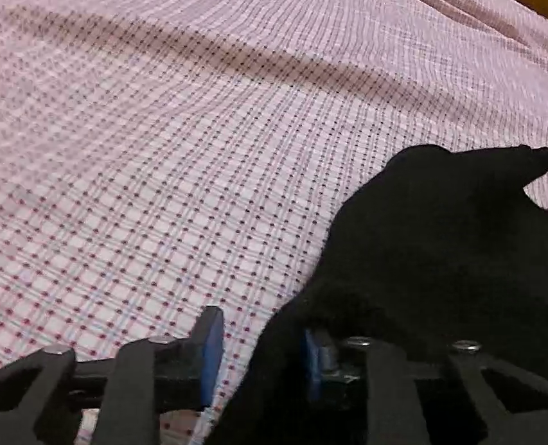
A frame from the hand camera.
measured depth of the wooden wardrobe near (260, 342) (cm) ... Can't see any wooden wardrobe.
